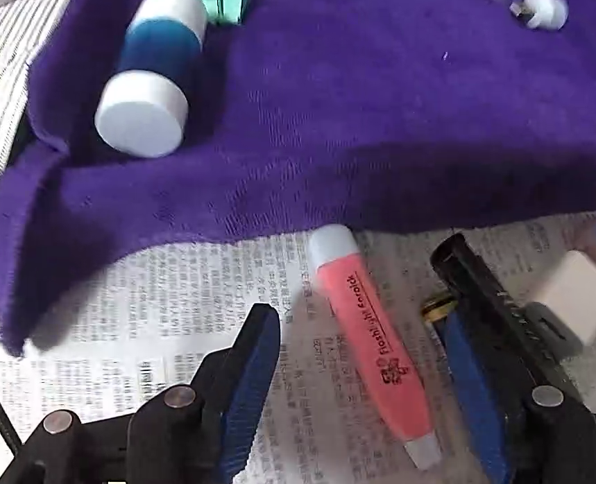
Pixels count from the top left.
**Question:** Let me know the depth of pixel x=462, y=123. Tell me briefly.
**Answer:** Pixel x=462, y=123 lies at roughly 175 mm from the camera.

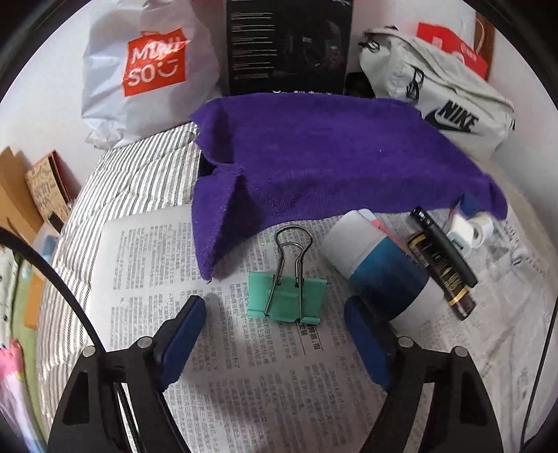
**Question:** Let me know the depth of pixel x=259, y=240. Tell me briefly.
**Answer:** Pixel x=259, y=240 lies at roughly 146 mm from the camera.

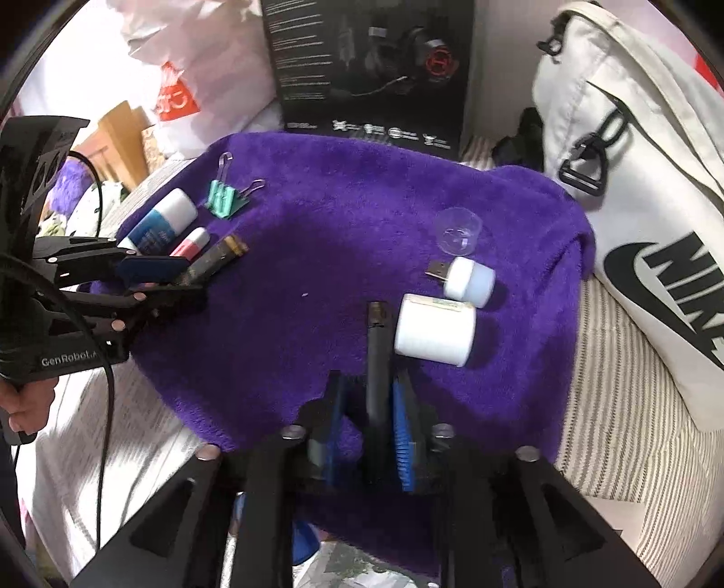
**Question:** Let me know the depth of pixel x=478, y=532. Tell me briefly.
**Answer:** Pixel x=478, y=532 lies at roughly 41 mm from the camera.

